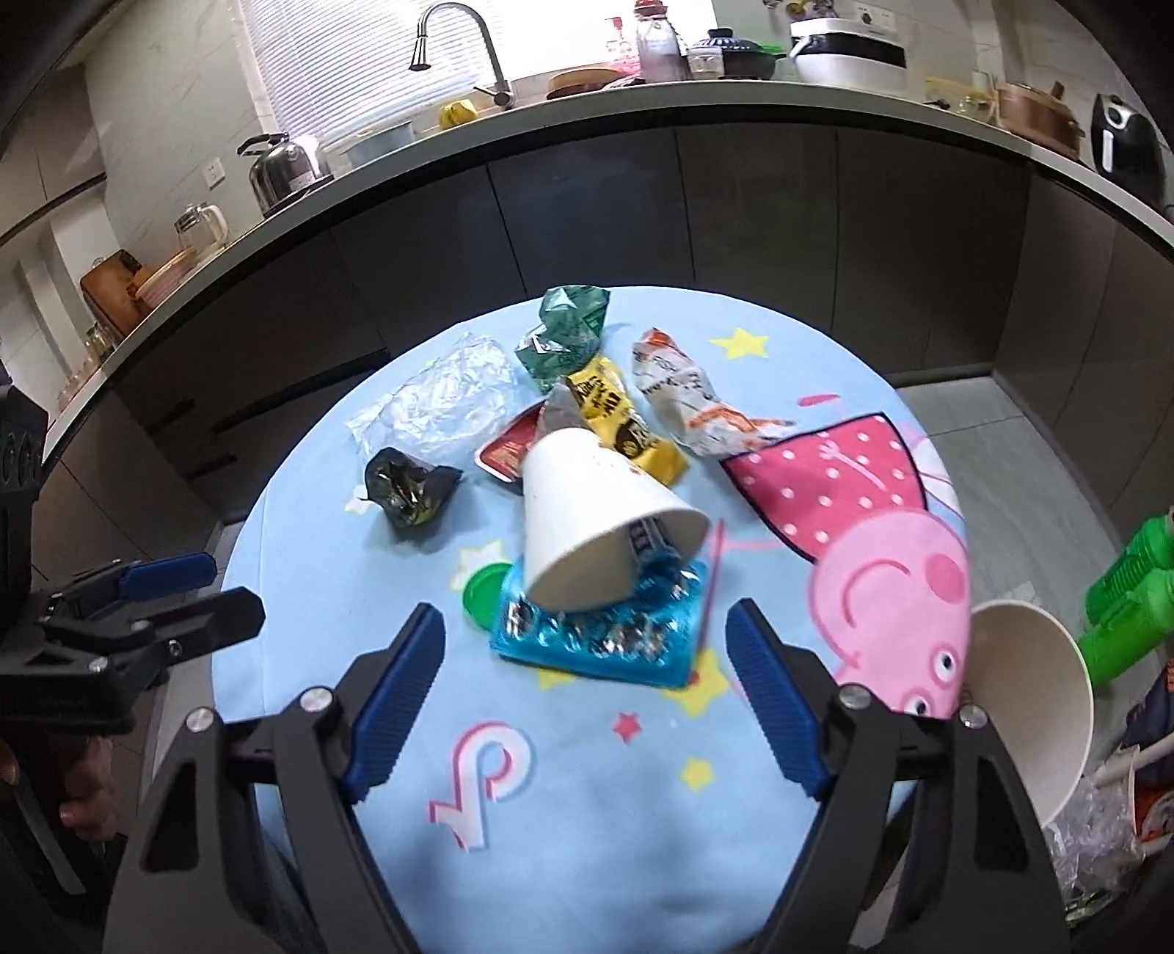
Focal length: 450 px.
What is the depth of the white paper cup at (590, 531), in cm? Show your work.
Real span ~ 7.5 cm
Edge pixels: (537, 604), (637, 468)
Span in the image = sqrt((637 - 537)**2 + (604 - 468)**2) = 169 px
Distance from the camera = focal length * real span / span in the image = 450 * 7.5 / 169 = 20.0 cm
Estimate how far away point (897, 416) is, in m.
0.26
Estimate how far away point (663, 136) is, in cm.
61.3
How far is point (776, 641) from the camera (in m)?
0.09
